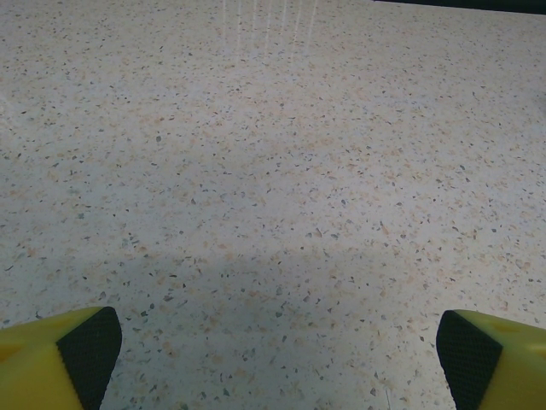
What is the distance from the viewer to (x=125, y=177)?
0.199 m

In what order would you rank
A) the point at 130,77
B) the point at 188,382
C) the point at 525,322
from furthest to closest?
the point at 130,77
the point at 525,322
the point at 188,382

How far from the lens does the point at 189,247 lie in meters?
0.176

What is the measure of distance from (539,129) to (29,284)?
14.55 inches

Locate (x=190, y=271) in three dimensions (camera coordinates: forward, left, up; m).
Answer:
(0.168, 0.042, -0.034)

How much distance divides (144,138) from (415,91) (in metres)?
0.224

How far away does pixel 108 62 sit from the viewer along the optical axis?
0.264m

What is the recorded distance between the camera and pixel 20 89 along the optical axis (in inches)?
9.25

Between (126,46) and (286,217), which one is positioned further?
(126,46)

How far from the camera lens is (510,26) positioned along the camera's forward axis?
38.6cm

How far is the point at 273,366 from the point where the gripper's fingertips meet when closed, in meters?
0.064

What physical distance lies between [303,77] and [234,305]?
0.201 metres

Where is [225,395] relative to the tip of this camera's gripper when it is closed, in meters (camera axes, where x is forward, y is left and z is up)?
(0.044, 0.021, -0.045)

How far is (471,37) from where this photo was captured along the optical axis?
0.360 m

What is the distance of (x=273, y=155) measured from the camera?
0.222 meters

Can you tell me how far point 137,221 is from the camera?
18.2 centimetres

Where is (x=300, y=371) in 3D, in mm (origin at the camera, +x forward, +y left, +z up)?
(146, -12, -73)

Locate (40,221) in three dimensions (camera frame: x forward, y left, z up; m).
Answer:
(0.175, 0.124, -0.009)

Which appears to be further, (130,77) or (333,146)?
(130,77)

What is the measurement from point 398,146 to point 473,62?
0.558ft

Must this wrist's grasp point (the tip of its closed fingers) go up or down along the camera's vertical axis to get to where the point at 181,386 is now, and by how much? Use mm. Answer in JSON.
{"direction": "down", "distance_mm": 41}

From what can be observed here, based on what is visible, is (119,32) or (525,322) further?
(119,32)

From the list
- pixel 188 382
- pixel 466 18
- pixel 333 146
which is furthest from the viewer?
pixel 466 18

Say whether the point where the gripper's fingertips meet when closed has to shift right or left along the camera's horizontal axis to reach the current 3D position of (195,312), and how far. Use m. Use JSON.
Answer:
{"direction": "left", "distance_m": 0.038}

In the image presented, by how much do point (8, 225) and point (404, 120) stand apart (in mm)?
268

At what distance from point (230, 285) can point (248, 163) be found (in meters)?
0.084

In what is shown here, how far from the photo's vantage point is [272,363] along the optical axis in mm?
146
